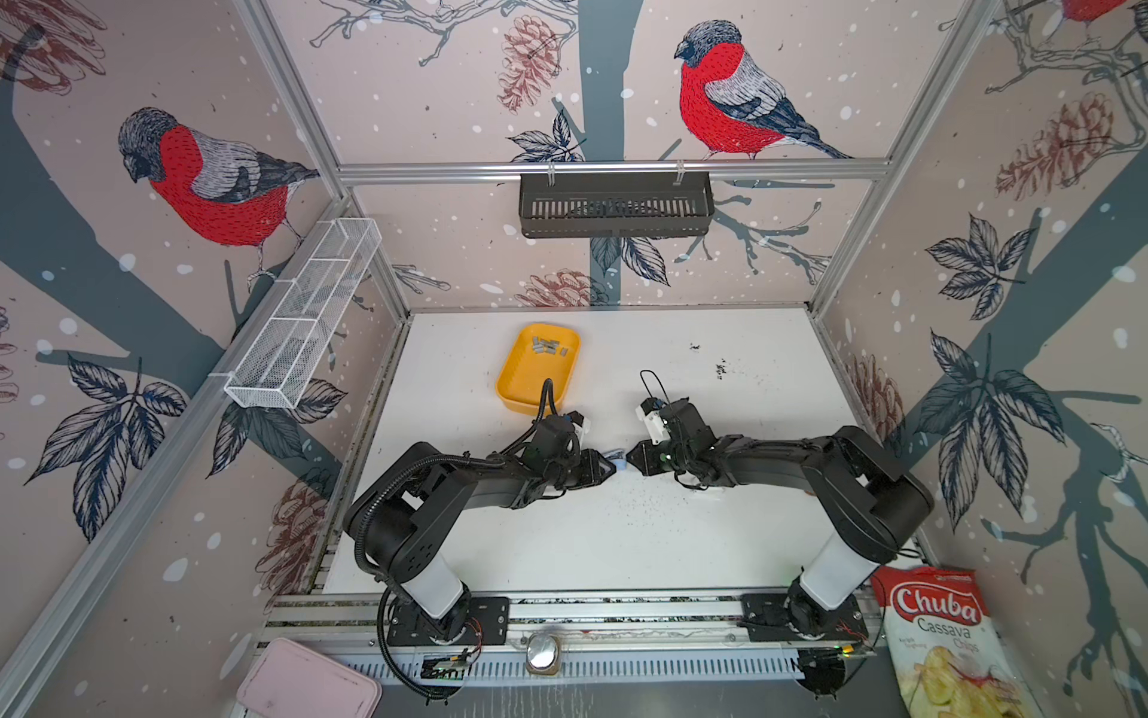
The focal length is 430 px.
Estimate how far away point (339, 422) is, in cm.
99.3
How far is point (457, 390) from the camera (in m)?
1.07
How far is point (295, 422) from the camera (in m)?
0.84
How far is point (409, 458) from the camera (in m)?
0.51
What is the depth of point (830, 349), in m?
1.20
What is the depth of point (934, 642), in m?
0.69
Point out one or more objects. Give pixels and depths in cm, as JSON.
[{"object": "aluminium base rail", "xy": [730, 635], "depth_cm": 73.2}, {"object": "white wire mesh shelf", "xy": [302, 309], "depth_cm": 80.1}, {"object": "staple strips in tray", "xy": [539, 345], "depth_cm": 114.7}, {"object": "silver round knob", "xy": [541, 645], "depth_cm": 63.3}]
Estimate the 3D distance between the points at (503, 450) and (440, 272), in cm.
64.2
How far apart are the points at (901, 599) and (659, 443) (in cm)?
47.1
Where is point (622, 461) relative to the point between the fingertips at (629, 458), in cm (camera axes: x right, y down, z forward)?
-1.6, 0.4, -0.8
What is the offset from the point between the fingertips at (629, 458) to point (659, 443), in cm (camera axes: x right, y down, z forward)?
4.9, -4.9, -8.0
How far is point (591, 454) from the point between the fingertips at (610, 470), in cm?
11.0
